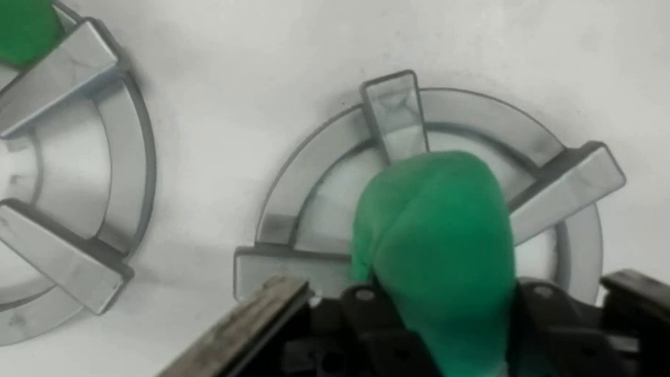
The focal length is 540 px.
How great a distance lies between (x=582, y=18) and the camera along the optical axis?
0.211m

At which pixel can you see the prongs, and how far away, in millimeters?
[573,183], 189 millimeters

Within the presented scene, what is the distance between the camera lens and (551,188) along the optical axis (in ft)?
0.623

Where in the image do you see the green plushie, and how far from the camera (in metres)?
(444, 234), 0.143 metres

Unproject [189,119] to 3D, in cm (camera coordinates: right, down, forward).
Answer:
(-5.4, -2.6, 20.3)

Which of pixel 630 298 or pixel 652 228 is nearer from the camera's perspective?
pixel 630 298

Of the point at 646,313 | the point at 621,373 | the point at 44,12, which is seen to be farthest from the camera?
the point at 44,12

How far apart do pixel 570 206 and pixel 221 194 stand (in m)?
0.128

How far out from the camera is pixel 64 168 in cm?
19.4

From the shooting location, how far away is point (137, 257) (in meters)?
0.205

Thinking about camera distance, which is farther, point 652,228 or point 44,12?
point 652,228

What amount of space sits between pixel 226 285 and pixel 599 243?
0.482 feet

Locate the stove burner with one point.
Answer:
(488, 110)

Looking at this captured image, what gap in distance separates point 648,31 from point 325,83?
0.128 meters

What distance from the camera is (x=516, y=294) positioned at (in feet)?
0.426

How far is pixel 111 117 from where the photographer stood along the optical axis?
0.622 feet

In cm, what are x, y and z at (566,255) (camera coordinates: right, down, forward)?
(9.1, 2.7, 21.1)

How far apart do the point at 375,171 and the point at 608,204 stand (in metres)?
0.097

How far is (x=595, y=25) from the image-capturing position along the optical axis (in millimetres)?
211

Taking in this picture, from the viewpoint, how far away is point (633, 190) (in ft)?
0.714
